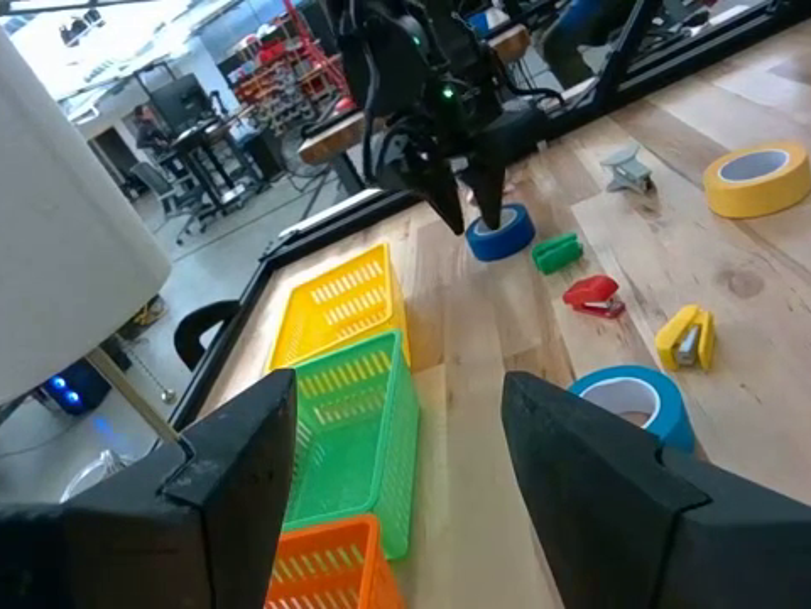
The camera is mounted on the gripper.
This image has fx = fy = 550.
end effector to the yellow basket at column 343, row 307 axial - 0.421 meters
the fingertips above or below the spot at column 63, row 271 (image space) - Below
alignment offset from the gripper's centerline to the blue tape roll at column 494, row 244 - 0.112 meters right, 0.061 meters down
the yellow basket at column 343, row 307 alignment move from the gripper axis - 0.029 meters left, 0.129 meters down
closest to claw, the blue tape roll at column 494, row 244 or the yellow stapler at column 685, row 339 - The yellow stapler
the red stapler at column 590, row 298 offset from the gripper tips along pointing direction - 0.256 meters
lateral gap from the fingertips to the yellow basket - 0.029 meters left
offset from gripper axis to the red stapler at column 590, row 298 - 0.145 meters right, 0.064 meters down
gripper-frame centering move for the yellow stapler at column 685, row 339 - 0.170 meters right, 0.063 meters down
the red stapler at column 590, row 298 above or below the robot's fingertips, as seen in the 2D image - Above
